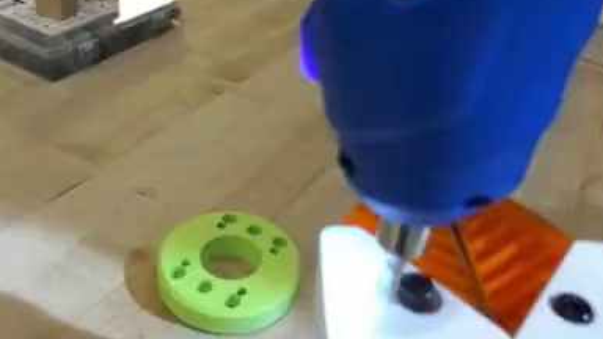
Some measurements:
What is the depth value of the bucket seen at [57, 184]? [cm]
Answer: not visible
What distance is the lime-green disc from the camera at? [cm]
Answer: 36.6 centimetres
Out of point [239, 36] and the black screw seen at [415, 291], which one is the farther away?
Answer: point [239, 36]
